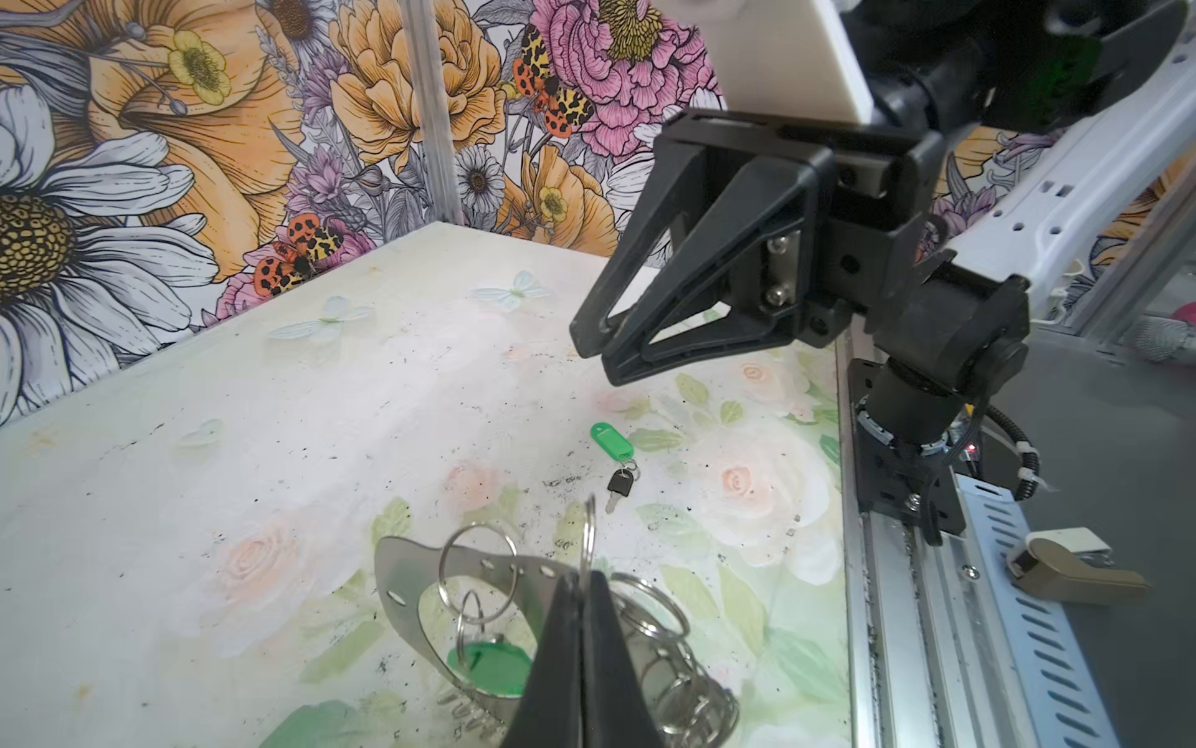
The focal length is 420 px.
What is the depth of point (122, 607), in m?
0.27
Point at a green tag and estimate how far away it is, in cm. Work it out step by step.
Position in the image: (608, 437)
Edge pixels: (594, 425), (630, 459)
Size in pixels = √((630 - 594)² + (459 - 425)²) = 50 px
Actual size ≈ 4.7 cm
Depth = focal length · actual size / size in pixels = 420 · 4.7 / 50 = 39.5 cm
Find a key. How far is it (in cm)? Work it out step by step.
Position in the image: (620, 481)
Edge pixels: (606, 512), (628, 469)
Size in pixels = √((628 - 606)² + (512 - 469)²) = 48 px
Actual size ≈ 4.0 cm
Depth = focal length · actual size / size in pixels = 420 · 4.0 / 48 = 35.0 cm
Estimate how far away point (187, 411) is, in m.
0.41
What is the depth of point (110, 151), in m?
0.44
